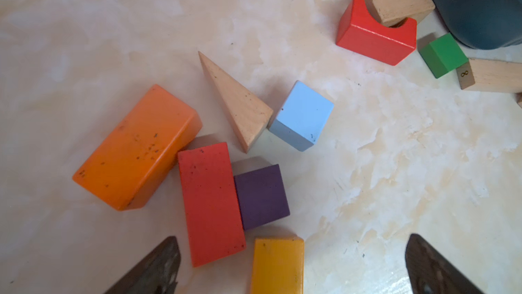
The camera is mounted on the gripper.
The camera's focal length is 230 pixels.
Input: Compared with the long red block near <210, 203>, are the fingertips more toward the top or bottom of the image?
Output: bottom
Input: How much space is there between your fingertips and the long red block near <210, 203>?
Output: 6.0 centimeters
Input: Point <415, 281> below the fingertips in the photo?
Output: yes
